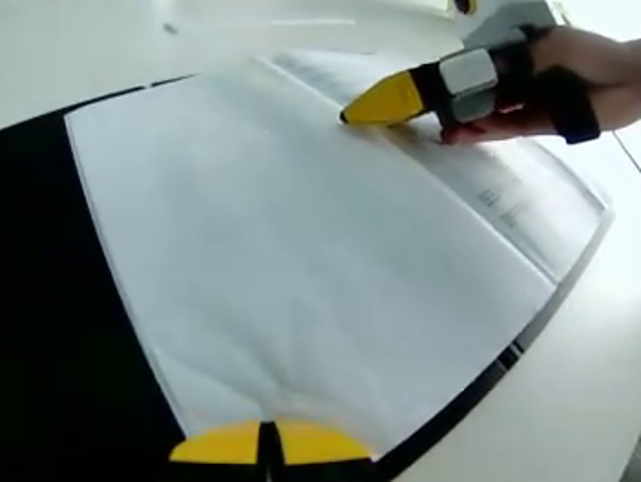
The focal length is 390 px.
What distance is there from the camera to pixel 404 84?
21.6 cm

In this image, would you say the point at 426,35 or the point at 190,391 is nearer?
the point at 190,391

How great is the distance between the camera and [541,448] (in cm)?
12.9

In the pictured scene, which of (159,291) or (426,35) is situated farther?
(426,35)

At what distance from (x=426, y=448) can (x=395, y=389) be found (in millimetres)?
27

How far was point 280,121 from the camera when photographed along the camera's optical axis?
254 mm

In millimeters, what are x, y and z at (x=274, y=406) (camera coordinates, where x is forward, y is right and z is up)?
(126, -15, -58)

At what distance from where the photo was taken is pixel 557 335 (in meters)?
0.174

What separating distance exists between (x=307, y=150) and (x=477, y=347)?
0.492 feet

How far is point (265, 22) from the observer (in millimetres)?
471

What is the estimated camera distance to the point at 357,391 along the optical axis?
0.135 meters

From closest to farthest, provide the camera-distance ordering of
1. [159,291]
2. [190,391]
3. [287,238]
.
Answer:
[190,391]
[159,291]
[287,238]

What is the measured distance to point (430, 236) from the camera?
197mm

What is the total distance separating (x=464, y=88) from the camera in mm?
208

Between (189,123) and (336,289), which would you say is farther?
(189,123)

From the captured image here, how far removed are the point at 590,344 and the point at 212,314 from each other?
0.663 feet

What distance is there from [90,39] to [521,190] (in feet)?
1.637

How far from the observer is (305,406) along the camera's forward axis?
128 mm

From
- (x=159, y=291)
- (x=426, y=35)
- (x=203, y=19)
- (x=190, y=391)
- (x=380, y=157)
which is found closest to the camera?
(x=190, y=391)

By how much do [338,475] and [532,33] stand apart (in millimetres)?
269

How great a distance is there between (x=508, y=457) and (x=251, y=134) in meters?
0.229

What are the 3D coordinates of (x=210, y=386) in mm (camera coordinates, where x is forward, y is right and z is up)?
(127, -38, -52)

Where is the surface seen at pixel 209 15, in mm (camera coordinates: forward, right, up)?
(478, -152, 332)
